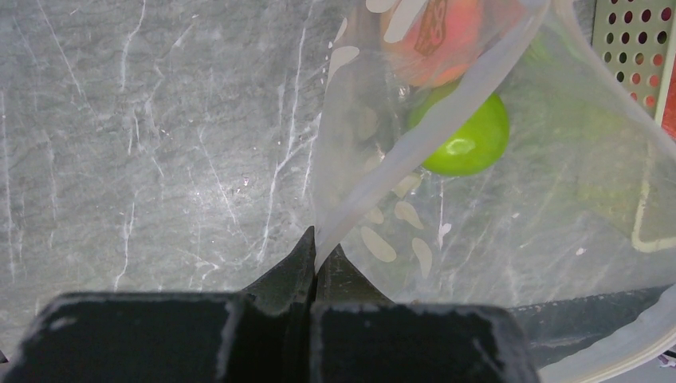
Relative to the point at (x=284, y=19), the point at (x=201, y=185) is further back by 5.1 cm.
From where the picture was taken, the point at (x=514, y=224) is about 37.9 cm away.
Relative to the camera, the point at (x=459, y=294) sits at a depth of 41.3 cm.
